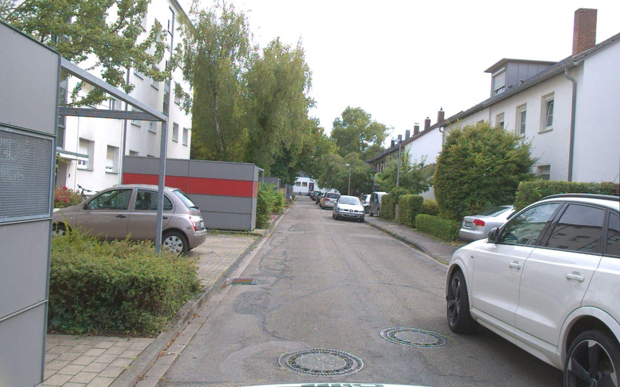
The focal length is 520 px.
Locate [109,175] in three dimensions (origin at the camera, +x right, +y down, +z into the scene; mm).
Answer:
(-10593, -742, 26941)

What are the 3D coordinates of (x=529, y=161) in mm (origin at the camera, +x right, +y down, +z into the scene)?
(7441, -946, 18102)

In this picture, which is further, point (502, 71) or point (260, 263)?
point (502, 71)

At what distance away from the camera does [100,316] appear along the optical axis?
17.5 feet

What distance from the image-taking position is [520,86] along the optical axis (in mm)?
22081

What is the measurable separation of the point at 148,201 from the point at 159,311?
7439 millimetres

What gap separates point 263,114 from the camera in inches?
1340

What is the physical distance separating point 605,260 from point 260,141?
31.0m

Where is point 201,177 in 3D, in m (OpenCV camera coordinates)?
(-3.91, -0.43, 18.02)

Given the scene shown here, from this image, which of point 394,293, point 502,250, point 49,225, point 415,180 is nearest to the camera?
point 49,225

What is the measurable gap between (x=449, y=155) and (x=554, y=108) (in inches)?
169

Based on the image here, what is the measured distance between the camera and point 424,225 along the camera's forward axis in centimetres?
2224

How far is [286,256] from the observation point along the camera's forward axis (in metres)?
12.3

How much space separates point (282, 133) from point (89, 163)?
11801mm

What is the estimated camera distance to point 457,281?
6322 millimetres

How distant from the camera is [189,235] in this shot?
11.4 metres

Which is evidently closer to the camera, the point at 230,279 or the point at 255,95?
the point at 230,279

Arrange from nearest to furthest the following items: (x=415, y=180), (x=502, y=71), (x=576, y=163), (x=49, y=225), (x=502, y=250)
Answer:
(x=49, y=225) < (x=502, y=250) < (x=576, y=163) < (x=502, y=71) < (x=415, y=180)

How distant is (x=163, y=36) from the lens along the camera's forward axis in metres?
6.56

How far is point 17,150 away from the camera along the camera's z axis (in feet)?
10.0

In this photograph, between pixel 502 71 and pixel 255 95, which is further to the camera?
pixel 255 95

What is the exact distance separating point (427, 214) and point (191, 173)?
387 inches

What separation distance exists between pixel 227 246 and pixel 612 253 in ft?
36.4
